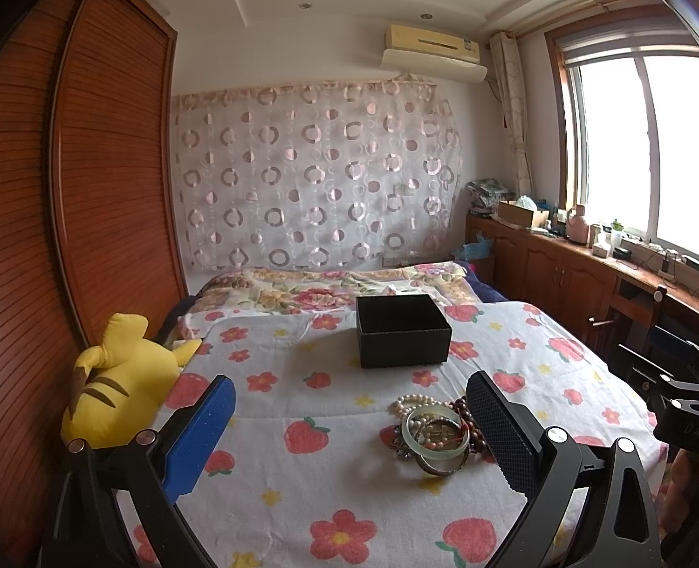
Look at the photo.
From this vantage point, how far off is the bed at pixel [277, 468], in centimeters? about 23.5 cm
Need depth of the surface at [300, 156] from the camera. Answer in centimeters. about 198.2 cm
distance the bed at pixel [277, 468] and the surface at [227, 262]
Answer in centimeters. about 217.2 cm
